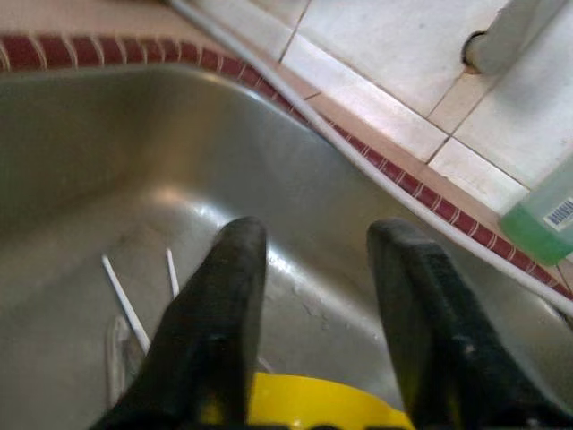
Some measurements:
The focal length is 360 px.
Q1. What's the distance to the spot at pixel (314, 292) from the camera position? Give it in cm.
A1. 35.0 centimetres

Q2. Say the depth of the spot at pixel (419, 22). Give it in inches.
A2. 12.7 inches

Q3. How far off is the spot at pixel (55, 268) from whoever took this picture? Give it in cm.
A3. 25.3 centimetres

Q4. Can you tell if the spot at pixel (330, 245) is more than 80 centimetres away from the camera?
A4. no

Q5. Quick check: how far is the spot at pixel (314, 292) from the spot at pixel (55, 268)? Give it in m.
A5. 0.219 metres

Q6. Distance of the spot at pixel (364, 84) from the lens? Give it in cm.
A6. 35.8 centimetres

